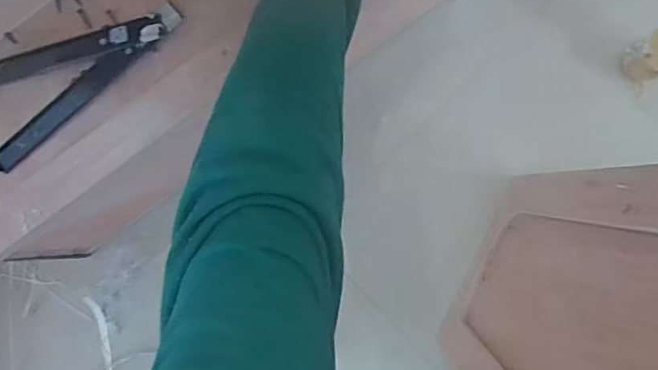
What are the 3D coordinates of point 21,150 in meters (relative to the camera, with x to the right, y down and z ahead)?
(-0.316, -0.036, 0.578)

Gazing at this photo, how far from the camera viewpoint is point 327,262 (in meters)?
0.309

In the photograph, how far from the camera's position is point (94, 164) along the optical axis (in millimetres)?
556

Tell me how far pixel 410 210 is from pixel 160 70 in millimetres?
433

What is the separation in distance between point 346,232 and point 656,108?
1.435 feet

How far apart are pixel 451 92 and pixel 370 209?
20.9 cm

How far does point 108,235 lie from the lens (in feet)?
2.721

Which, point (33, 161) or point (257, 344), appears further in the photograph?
point (33, 161)

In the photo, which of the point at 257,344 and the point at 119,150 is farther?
the point at 119,150

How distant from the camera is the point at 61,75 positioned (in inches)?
22.51

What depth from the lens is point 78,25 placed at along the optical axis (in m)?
0.575

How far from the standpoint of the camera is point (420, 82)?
33.39 inches

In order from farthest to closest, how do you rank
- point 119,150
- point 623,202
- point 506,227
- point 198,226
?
point 506,227, point 119,150, point 623,202, point 198,226

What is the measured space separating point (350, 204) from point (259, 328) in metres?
0.589

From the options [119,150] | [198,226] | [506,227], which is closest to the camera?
[198,226]

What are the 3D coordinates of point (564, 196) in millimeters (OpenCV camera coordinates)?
(226, 10, 565)

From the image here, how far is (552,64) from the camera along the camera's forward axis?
0.818 m

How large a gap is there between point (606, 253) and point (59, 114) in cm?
51.8

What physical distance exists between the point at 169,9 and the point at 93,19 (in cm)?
8.8

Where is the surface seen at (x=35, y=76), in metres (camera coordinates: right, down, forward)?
(-0.304, -0.113, 0.579)

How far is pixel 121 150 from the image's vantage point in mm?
560

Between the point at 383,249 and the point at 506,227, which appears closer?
the point at 506,227

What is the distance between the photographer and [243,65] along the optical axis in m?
0.358
